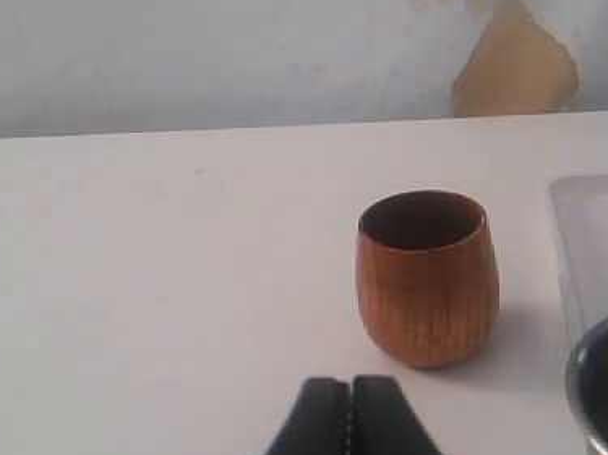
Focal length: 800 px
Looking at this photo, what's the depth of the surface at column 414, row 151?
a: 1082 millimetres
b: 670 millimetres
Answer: b
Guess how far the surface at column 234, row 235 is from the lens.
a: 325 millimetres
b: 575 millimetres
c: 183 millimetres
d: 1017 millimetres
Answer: b
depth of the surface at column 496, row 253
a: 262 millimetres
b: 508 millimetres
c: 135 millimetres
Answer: b
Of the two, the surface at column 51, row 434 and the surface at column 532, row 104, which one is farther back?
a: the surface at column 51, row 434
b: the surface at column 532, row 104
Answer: b
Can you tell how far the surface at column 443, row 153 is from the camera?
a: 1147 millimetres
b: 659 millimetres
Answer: b
